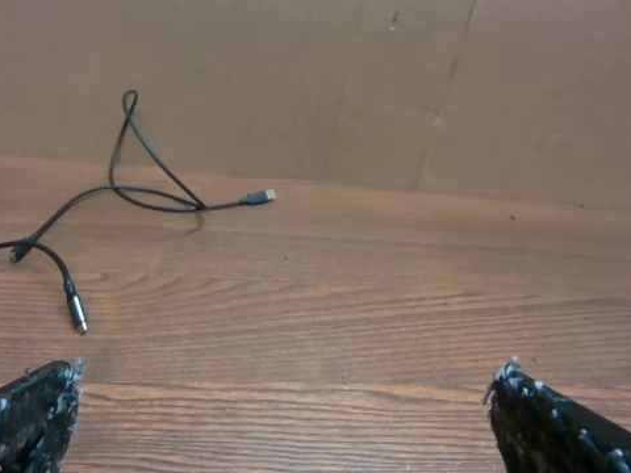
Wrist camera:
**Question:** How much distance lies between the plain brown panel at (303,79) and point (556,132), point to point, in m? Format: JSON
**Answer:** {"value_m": 0.394}

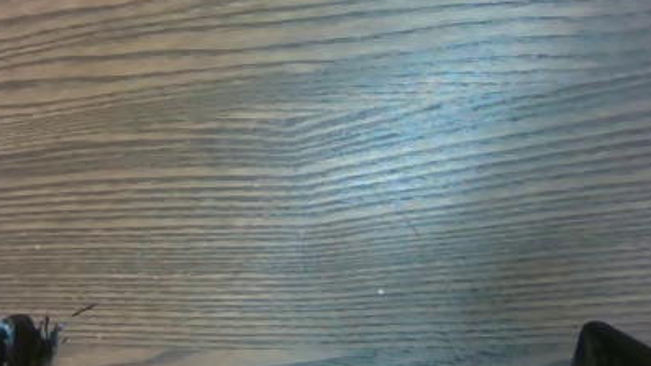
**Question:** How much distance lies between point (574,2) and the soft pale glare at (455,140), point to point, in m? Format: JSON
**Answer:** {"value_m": 0.063}

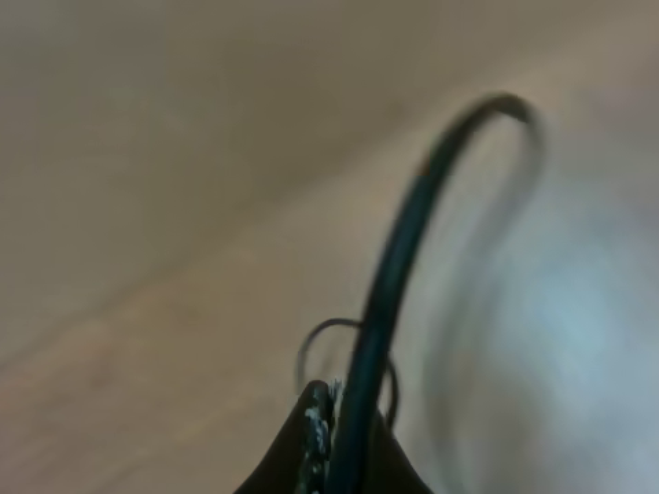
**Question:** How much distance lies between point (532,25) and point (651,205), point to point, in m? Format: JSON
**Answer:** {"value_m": 0.156}

